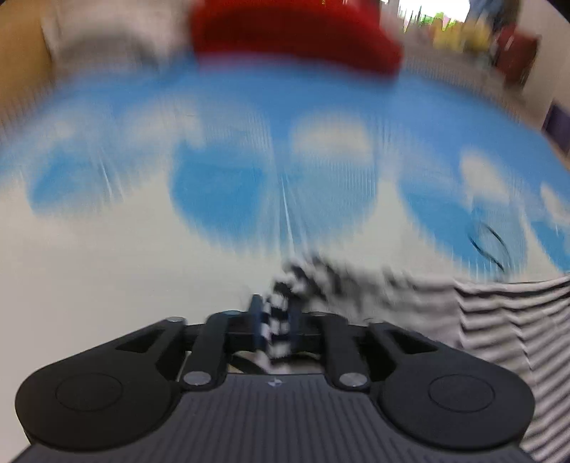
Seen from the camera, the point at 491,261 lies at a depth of 256 mm.
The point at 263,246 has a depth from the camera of 246 mm.
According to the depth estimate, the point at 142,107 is 412 mm from the camera.
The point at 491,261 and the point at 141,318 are 393 mm apart.
